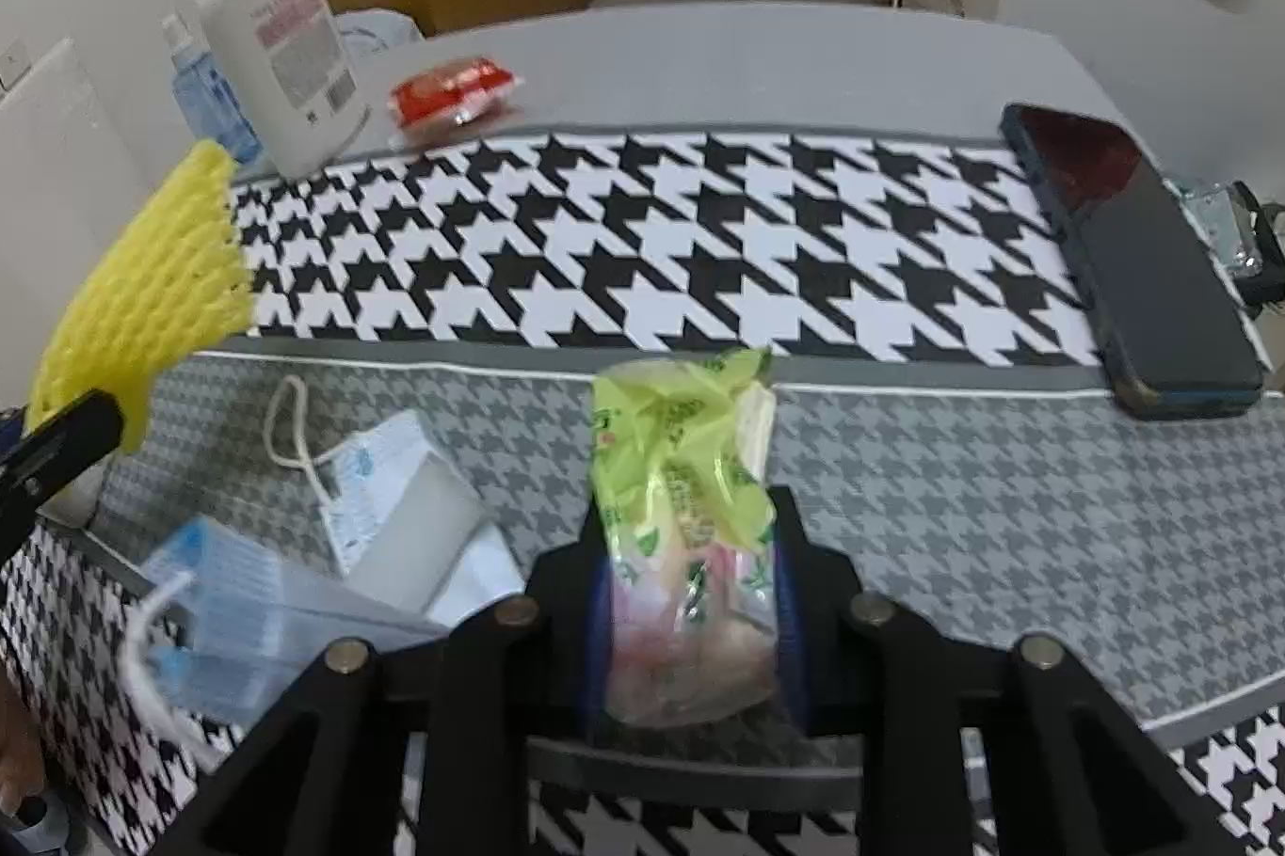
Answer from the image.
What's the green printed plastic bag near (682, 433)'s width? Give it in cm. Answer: Around 3.1 centimetres, I'd say.
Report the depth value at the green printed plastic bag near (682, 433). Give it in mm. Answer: That's 112 millimetres.
